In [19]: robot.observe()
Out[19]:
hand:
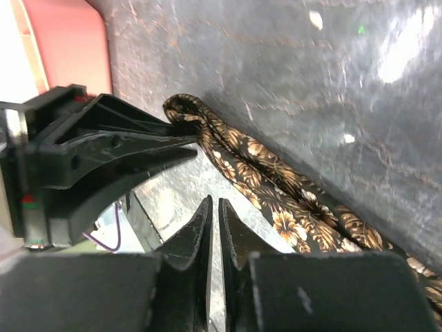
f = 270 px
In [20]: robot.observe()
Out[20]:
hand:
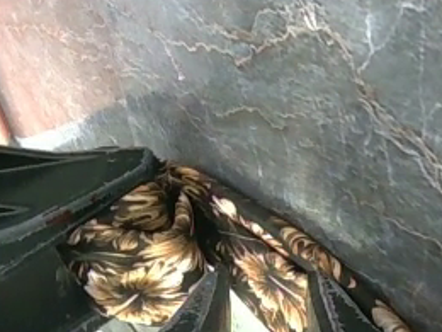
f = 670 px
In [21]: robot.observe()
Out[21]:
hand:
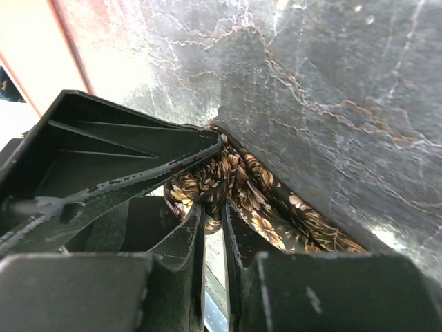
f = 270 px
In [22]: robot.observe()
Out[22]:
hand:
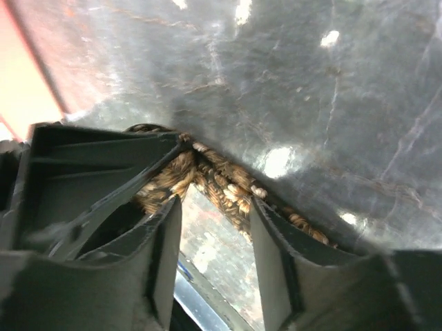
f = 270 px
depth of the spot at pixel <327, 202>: 11.5 cm
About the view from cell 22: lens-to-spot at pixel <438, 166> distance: 7.4 cm
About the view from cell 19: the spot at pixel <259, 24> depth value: 14.6 cm
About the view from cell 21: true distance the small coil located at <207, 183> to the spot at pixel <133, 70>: 12.6 cm
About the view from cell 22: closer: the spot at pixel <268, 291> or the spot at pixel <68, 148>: The spot at pixel <268, 291>
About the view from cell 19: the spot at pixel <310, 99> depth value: 13.4 cm
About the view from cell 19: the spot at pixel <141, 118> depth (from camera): 21.6 cm
